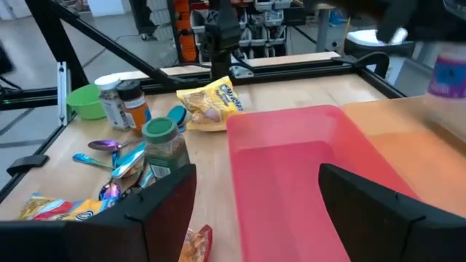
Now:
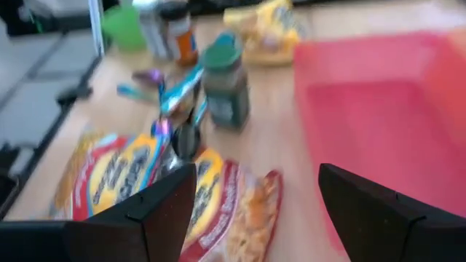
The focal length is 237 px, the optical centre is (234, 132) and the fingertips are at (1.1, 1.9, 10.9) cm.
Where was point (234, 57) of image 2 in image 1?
[170, 129]
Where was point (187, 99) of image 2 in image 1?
[137, 164]
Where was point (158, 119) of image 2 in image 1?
[108, 184]
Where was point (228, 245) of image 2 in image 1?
out of view
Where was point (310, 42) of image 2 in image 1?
[240, 114]
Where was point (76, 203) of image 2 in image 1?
out of view
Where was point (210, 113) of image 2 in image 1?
[154, 176]
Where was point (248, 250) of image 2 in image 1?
out of view
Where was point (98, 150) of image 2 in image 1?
[42, 214]
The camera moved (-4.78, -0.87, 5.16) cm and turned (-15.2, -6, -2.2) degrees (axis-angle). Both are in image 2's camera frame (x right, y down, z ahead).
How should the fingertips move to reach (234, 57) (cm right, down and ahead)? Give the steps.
In image 1: (170, 129)
Lens distortion: small
Corrected for the turn = (170, 129) rotated by (15.2, 6, 2.2) degrees = (195, 63)
Shift in x = 195 - 234 = -39 px
Pixels from centre = 195 - 234 = -39 px
Depth = (focal length * move right - pixels from centre * move ahead) / shift = (237 * (-4.78) - (-39) * 5.16) / (-39) = (-1132.86 - (-201.24)) / (-39) = -931.62 / (-39) = 23.9 cm
Right of the camera = (x - centre x) * depth / focal length = (234 - 234) * 23.9 / 237 = 0.0 cm
Down from the camera = (y - centre y) * depth / focal length = (57 - 132) * 23.9 / 237 = -7.6 cm
Offset = (right, down, depth) - fingertips = (0.0, -7.6, 23.9) - (1.1, 1.9, 10.9) = (-1.1, -9.5, 13.0) cm
If I closed now, would that point be between the fingertips? no
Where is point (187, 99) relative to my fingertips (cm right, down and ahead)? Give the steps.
In image 1: (137, 164)
Lens distortion: small
Corrected for the turn = (137, 164) rotated by (15.2, 6, 2.2) degrees = (165, 98)
Shift in x = 165 - 187 = -22 px
Pixels from centre = 165 - 234 = -69 px
Depth = (focal length * move right - pixels from centre * move ahead) / shift = (237 * (-4.78) - (-69) * 5.16) / (-22) = (-1132.86 - (-356.04)) / (-22) = -776.82 / (-22) = 35.3 cm
Right of the camera = (x - centre x) * depth / focal length = (187 - 234) * 35.3 / 237 = -7.0 cm
Down from the camera = (y - centre y) * depth / focal length = (99 - 132) * 35.3 / 237 = -4.9 cm
Offset = (right, down, depth) - fingertips = (-7.0, -4.9, 35.3) - (1.1, 1.9, 10.9) = (-8.1, -6.8, 24.4) cm
If I closed now, would that point be between the fingertips? no
